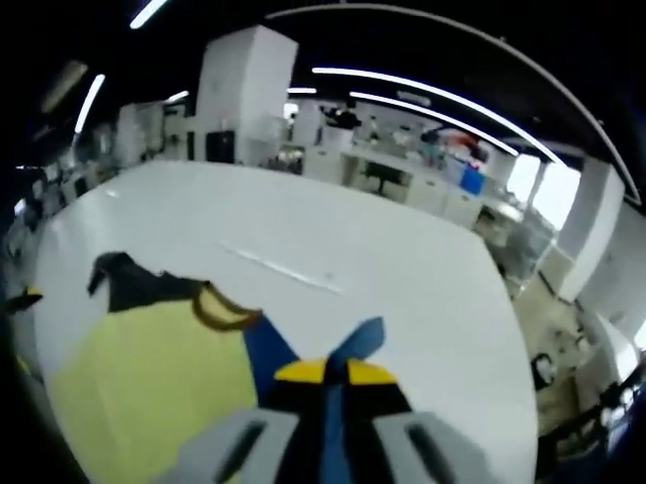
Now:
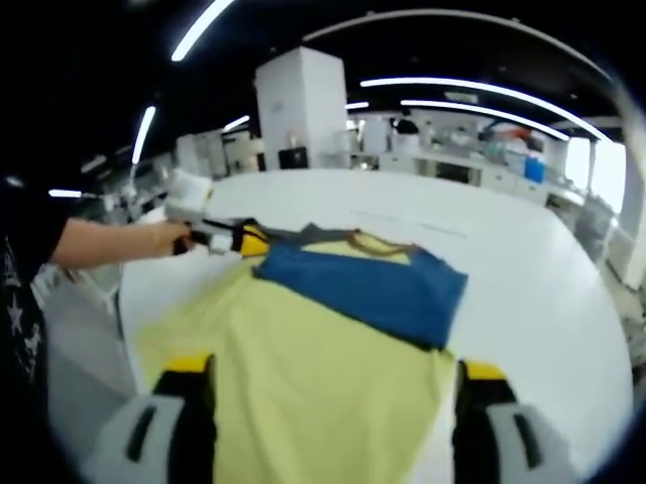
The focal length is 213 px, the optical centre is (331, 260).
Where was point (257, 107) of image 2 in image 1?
[199, 83]
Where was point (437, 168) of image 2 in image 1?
[367, 166]
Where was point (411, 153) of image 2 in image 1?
[341, 149]
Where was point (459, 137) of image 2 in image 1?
[401, 136]
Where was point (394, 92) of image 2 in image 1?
[344, 82]
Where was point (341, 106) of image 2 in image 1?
[283, 90]
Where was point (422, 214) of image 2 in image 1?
[299, 252]
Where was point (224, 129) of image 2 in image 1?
[167, 101]
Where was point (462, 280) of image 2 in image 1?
hidden
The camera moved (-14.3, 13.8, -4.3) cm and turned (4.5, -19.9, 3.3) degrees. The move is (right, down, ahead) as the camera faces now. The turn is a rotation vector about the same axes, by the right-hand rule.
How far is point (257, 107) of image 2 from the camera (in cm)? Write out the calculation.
In image 1: (199, 83)
Lens distortion: too large to triangulate
Depth: about 262.6 cm
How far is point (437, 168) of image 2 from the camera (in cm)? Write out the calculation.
In image 1: (367, 166)
Lens distortion: too large to triangulate
Depth: about 276.0 cm
